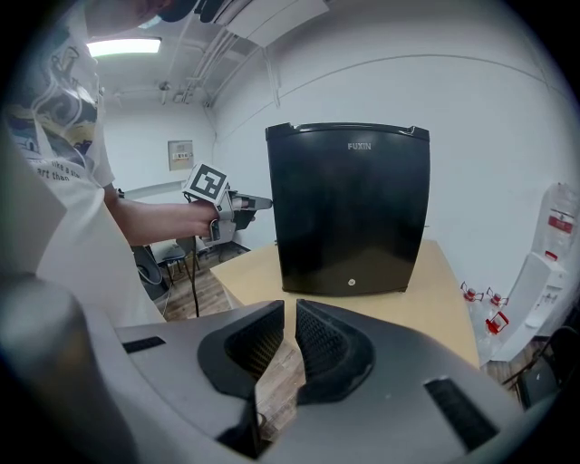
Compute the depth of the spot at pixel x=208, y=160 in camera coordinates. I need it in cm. 214.8 centimeters.
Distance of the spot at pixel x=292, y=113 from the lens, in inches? 42.8 inches.
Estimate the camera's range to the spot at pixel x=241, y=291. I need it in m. 0.469 meters.
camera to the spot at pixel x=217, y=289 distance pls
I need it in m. 1.536 meters.
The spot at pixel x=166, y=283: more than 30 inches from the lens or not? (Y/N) Y.
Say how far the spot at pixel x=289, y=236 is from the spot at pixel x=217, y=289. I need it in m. 1.641 meters.
